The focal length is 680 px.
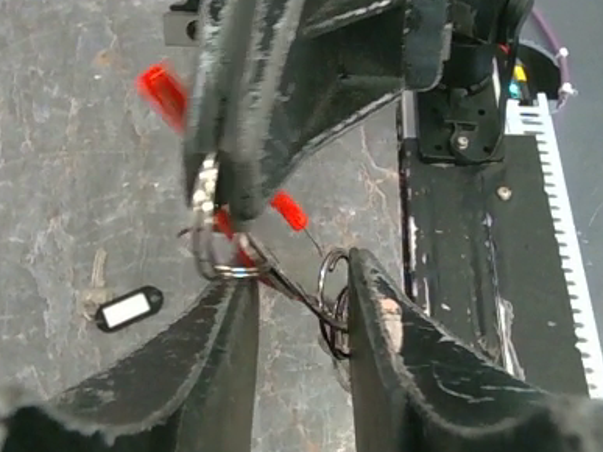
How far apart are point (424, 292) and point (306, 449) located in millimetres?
138

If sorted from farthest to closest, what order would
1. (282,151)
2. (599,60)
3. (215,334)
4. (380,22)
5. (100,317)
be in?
(599,60), (100,317), (380,22), (282,151), (215,334)

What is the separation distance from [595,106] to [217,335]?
1.862 ft

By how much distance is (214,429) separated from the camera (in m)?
0.083

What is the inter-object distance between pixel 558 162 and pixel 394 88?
1.396 feet

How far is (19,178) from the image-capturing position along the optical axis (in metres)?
0.535

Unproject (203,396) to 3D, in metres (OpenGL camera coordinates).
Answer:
(-0.011, -0.019, -0.077)

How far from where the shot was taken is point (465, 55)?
533 millimetres

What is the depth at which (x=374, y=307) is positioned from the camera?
10.9cm

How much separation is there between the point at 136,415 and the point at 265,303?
415mm

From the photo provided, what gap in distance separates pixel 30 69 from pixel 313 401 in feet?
1.271

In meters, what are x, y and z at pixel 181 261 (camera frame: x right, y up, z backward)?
(-0.088, -0.025, -0.499)

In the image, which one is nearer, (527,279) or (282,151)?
(282,151)

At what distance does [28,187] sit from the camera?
1.743ft

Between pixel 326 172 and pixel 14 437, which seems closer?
pixel 14 437

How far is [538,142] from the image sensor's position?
0.559 meters

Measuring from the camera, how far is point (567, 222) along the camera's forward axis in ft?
1.702

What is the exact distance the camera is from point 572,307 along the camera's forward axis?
482mm

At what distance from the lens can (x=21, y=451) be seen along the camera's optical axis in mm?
37

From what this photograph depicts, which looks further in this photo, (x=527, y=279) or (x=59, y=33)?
(x=59, y=33)

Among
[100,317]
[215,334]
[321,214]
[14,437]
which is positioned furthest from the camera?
[321,214]

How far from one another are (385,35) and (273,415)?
0.330 metres

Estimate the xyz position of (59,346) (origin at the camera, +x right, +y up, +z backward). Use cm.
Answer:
(-16.4, -8.1, -46.5)
